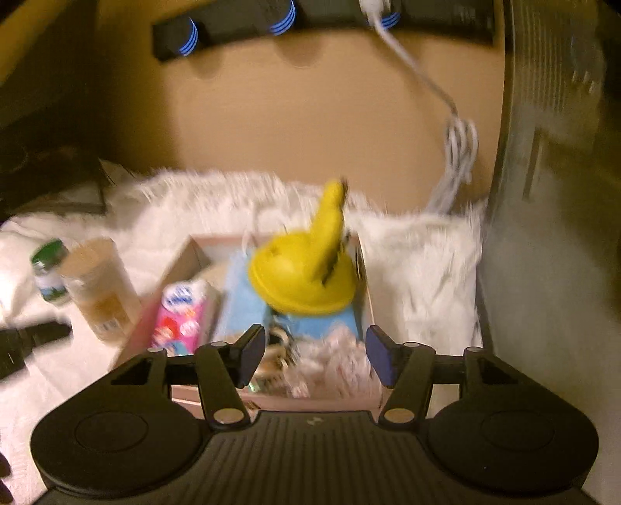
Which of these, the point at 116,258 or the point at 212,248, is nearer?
the point at 116,258

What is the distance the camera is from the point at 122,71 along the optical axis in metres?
0.35

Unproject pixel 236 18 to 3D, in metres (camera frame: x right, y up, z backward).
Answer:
(-0.099, 0.303, -0.263)

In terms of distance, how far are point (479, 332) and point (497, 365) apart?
18.0 cm

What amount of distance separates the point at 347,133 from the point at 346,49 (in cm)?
10.9

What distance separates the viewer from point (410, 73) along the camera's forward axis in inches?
10.74

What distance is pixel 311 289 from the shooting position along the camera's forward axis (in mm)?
224

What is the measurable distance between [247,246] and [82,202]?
30.5 centimetres

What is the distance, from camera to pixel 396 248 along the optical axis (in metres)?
0.34

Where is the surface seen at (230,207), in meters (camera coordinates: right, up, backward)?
(-0.116, 0.074, -0.389)

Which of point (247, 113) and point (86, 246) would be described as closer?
point (86, 246)

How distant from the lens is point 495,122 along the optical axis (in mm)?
269

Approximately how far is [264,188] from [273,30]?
20.8 cm

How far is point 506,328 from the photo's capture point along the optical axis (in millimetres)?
203

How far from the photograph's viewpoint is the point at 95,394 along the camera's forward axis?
0.05 metres

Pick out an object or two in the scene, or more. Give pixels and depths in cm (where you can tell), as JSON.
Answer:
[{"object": "dark cabinet", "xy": [550, 194], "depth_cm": 19.6}, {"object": "pinkish open box", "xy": [186, 248], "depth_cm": 32.8}, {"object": "black power strip", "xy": [232, 27], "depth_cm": 27.3}, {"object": "yellow plush toy", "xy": [306, 272], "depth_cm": 21.9}, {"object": "white cable", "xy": [458, 147]}, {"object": "pink tissue pack", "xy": [182, 315], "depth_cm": 23.1}]

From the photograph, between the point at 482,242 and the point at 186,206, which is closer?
the point at 482,242

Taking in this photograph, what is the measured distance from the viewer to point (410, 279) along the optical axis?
31.8 centimetres
